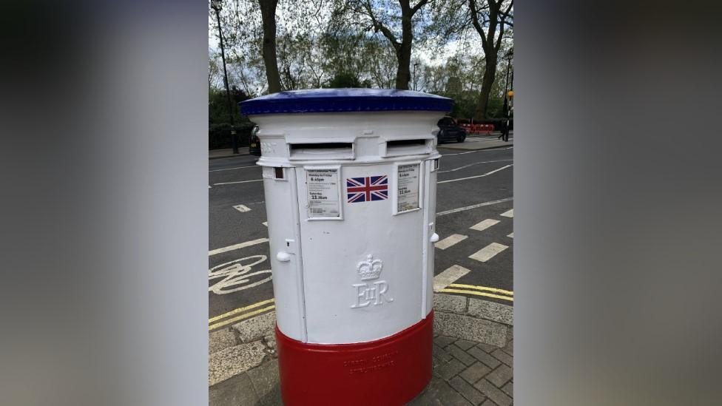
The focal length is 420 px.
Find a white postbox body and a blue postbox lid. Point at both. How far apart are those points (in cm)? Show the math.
White postbox body: at (349, 220), depth ≈ 193.0 cm
Blue postbox lid: at (345, 100), depth ≈ 176.4 cm
Offset in the image plane ≈ 51.2 cm
Depth offset = 193.0 - 176.4 = 16.6 cm
Total distance = √(offset in the image plane² + depth offset²) = √(51.2² + 16.6²) = 53.8 cm
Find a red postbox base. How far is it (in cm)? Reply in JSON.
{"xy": [357, 369], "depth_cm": 209.2}
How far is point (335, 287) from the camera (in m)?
2.001
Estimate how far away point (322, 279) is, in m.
1.994
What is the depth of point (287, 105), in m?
1.798
